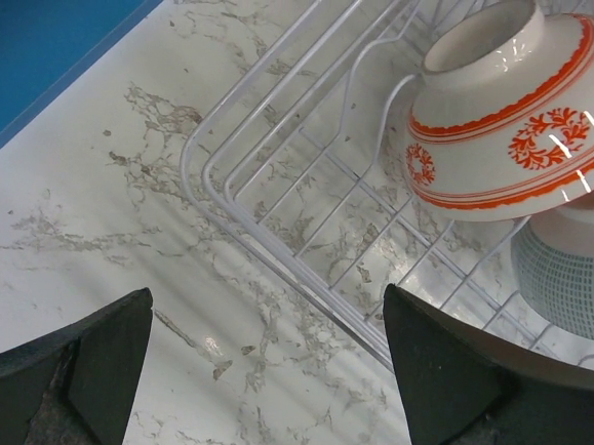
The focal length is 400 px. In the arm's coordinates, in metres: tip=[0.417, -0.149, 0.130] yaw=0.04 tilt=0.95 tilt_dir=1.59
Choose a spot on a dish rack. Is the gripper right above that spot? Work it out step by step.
Dish rack: at (291, 163)
Where the gripper would land: (265, 288)
Error right in the picture ~ 0.018 m
Error up in the picture ~ 0.082 m
Picture right, in the arm's axes = (cos(yaw), sin(yaw)) = (cos(0.04), sin(0.04)) = (0.999, 0.040)
Picture up, in the arm's axes = (-sin(yaw), cos(yaw)) = (-0.040, 0.999)
Move = error right * picture right + error up * picture up = 0.018 * (0.999, 0.040) + 0.082 * (-0.040, 0.999) = (0.015, 0.083) m
New position = tip + move = (0.417, -0.149) + (0.015, 0.083) = (0.432, -0.066) m
Length of the move = sqrt(0.015**2 + 0.083**2) = 0.084 m
Lined up (within 0.02 m)? 0.084 >= 0.02, so no
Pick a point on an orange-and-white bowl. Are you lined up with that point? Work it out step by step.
Orange-and-white bowl: at (499, 135)
Where the gripper would land: (265, 288)
Error right in the picture ~ 0.094 m
Error up in the picture ~ 0.063 m
Picture right, in the arm's axes = (cos(yaw), sin(yaw)) = (cos(0.04), sin(0.04)) = (0.999, 0.040)
Picture up, in the arm's axes = (-sin(yaw), cos(yaw)) = (-0.040, 0.999)
Move = error right * picture right + error up * picture up = 0.094 * (0.999, 0.040) + 0.063 * (-0.040, 0.999) = (0.091, 0.067) m
New position = tip + move = (0.417, -0.149) + (0.091, 0.067) = (0.508, -0.082) m
Length of the move = sqrt(0.091**2 + 0.067**2) = 0.113 m
Lined up (within 0.02 m)? 0.113 >= 0.02, so no
